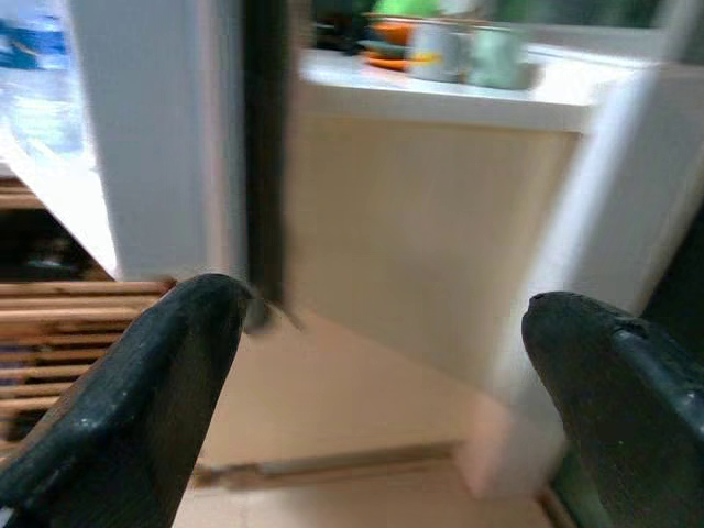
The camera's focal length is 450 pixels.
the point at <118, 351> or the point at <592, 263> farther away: The point at <592, 263>
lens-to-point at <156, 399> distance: 62mm
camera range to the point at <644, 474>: 66mm
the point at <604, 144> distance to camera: 550mm
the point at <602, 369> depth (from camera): 73mm
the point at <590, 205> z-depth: 582mm
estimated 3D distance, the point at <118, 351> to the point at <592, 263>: 671mm
